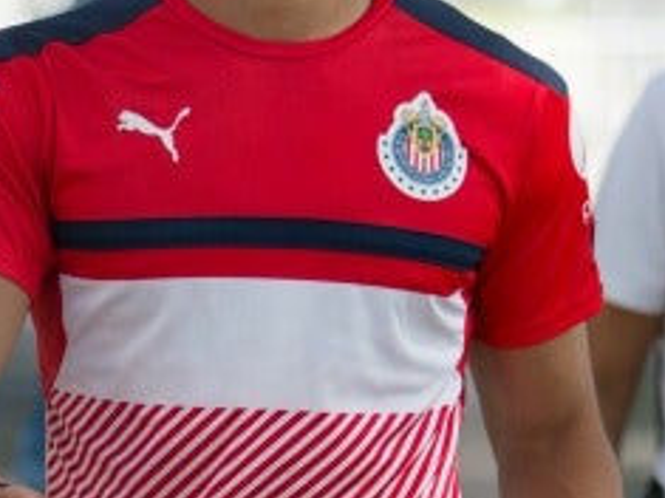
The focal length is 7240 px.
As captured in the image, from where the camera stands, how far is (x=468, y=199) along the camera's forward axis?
7.66 m

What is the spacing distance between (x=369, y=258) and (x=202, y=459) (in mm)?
272

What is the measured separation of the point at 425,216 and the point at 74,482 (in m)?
0.48

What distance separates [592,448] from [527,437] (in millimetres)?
78

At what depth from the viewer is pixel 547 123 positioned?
25.7 feet

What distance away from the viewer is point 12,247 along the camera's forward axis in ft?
24.2

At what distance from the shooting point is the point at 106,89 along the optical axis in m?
7.55

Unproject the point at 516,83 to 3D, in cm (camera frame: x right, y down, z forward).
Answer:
(20, -18, 780)

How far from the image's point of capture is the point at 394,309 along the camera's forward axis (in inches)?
299

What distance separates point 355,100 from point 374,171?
0.29 ft

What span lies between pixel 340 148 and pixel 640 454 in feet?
79.3

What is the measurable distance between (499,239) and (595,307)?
0.27 meters

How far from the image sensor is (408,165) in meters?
7.59

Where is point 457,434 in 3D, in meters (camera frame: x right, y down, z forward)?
(0.14, 0.20, 7.89)

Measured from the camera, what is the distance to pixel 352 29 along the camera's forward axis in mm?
7723

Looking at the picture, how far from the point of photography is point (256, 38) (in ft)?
25.1

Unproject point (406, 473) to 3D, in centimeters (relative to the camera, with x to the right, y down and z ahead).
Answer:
(8, 24, 768)

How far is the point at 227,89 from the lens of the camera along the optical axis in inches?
297
